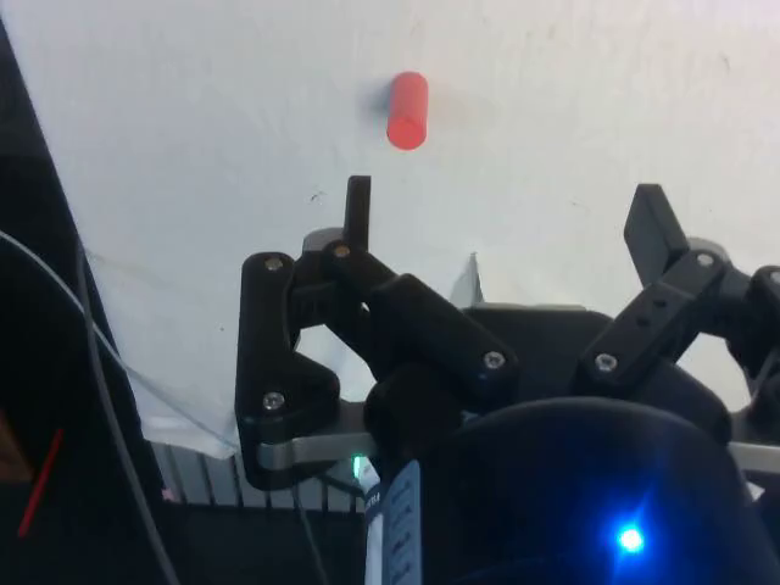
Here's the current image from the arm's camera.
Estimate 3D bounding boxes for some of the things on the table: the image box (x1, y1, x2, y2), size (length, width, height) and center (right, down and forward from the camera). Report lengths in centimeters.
red cylinder: [386, 72, 428, 150], [2.6, 2.6, 5.9], [1.3, -13.7, 55.6] cm

